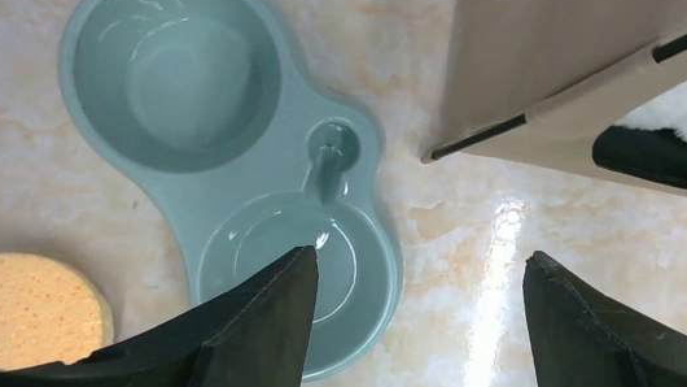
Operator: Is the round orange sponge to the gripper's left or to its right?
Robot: That's left.
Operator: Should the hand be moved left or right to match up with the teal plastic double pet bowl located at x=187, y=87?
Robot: That's left.
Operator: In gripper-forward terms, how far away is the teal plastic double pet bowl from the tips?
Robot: 205 millimeters forward.
